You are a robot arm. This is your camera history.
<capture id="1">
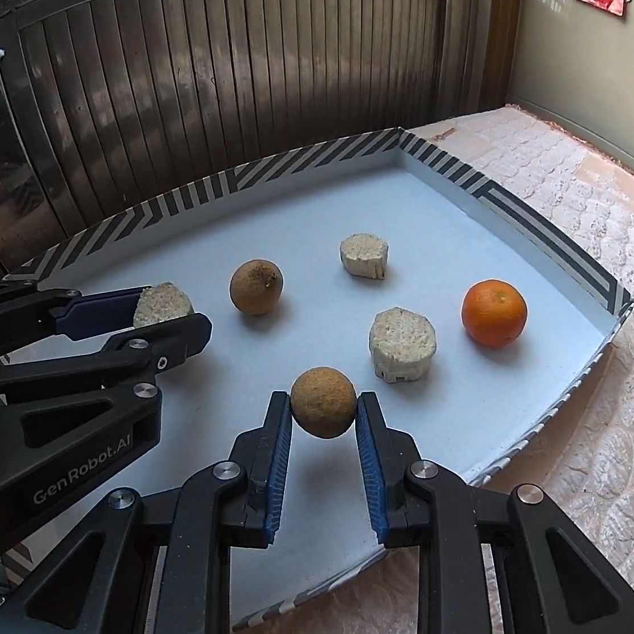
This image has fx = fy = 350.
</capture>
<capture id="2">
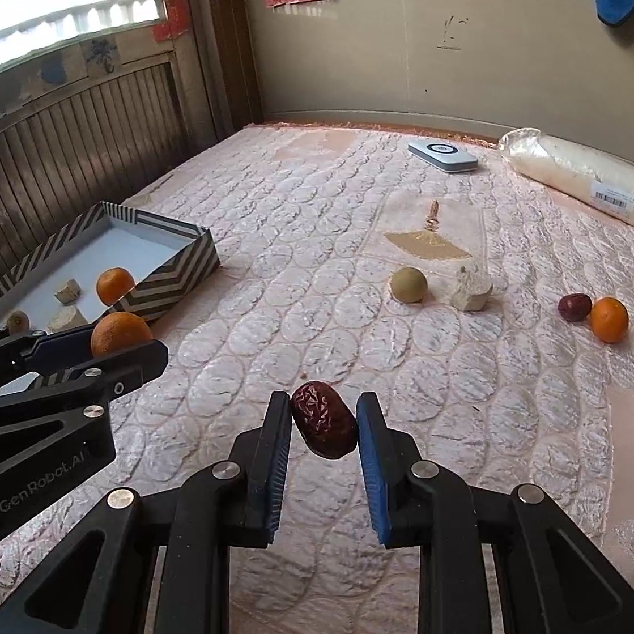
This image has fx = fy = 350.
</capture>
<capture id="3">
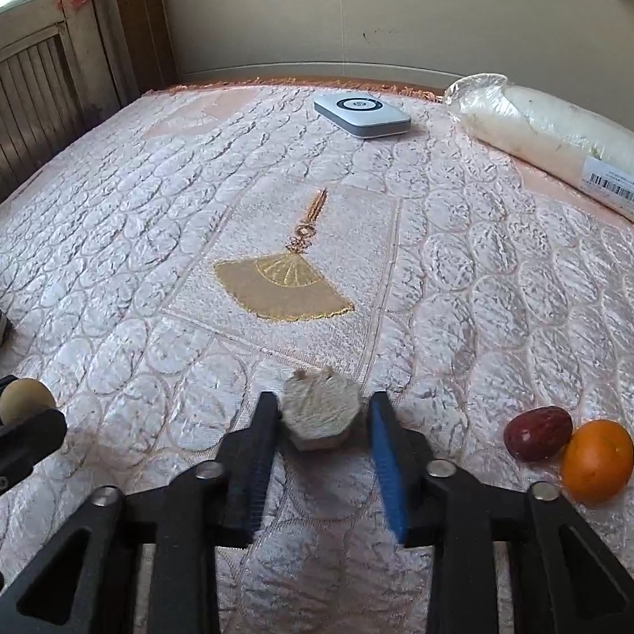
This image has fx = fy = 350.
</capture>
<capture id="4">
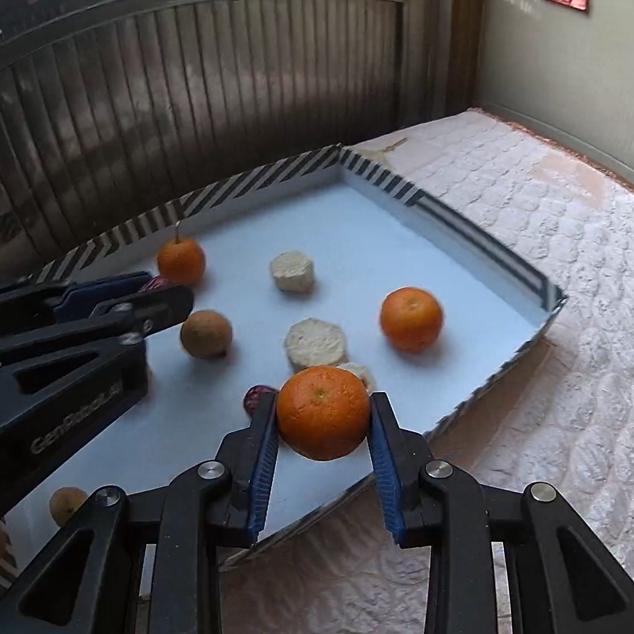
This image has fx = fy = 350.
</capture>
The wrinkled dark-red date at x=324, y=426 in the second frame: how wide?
0.7 inches.
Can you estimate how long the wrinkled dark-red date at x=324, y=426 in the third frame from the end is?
1.1 inches.
